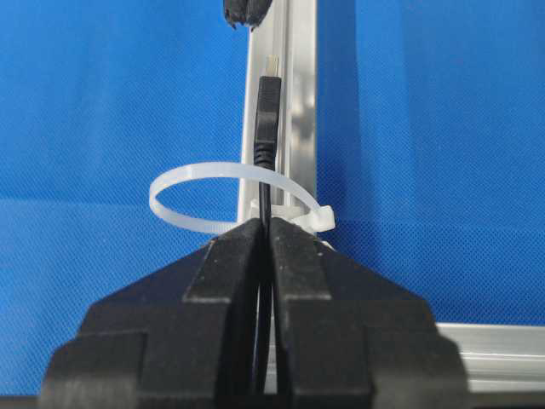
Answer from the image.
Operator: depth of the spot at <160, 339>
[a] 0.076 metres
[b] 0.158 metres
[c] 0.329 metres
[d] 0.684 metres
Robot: [a]
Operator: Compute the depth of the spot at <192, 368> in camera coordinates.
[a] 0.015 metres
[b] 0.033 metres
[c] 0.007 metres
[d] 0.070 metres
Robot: [d]
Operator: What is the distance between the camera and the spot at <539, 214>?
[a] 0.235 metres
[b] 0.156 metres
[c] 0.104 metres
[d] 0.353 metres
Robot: [a]
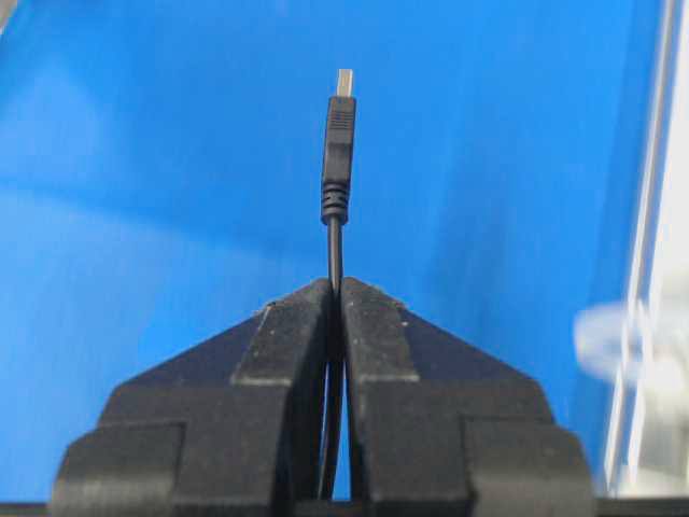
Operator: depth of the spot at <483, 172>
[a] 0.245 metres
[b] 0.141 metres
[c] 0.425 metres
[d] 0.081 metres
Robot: [a]
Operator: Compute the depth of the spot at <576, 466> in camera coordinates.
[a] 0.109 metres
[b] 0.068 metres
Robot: [b]
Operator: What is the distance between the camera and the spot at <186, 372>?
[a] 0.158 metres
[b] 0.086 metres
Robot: [b]
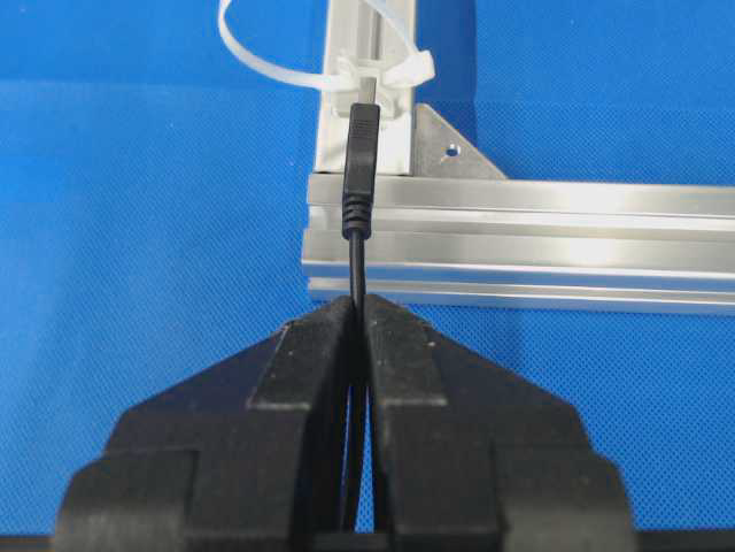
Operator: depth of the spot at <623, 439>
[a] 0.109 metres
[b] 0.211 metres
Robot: [b]
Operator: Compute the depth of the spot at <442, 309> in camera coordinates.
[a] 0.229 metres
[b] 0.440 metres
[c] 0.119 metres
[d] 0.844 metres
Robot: [a]
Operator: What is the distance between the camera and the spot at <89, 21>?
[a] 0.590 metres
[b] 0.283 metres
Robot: [b]
